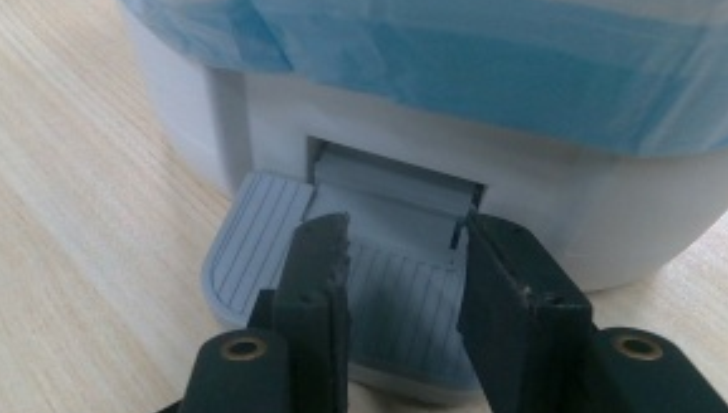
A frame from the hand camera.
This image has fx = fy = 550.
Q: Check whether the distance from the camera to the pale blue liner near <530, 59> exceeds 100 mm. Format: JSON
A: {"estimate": false}
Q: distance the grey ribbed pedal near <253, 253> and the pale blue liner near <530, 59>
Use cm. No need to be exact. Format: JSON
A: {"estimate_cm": 6}
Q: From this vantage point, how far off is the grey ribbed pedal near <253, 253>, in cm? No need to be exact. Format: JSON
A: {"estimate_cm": 10}
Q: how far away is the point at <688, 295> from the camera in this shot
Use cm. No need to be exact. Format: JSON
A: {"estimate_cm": 14}
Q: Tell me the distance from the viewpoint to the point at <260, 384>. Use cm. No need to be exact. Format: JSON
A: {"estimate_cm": 6}
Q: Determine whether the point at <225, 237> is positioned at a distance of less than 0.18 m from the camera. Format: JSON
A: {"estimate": true}
